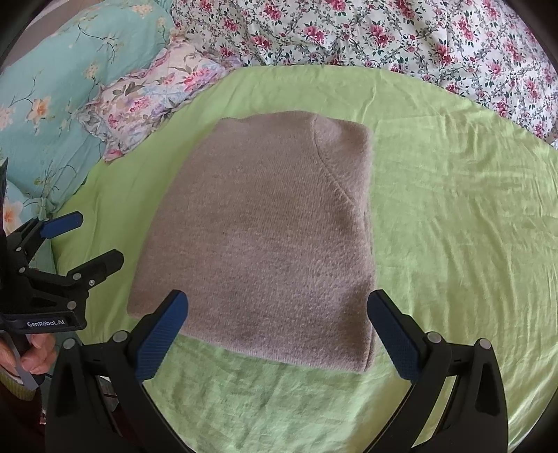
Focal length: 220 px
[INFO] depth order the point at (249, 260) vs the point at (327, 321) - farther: the point at (249, 260)
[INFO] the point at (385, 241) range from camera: 0.201 meters
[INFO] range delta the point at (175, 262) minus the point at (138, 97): -0.213 meters
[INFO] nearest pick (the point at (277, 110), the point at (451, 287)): the point at (451, 287)
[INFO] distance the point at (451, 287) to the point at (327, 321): 0.138 meters
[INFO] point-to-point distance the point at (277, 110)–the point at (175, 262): 0.313 meters
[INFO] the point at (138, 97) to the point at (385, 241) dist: 0.615 meters
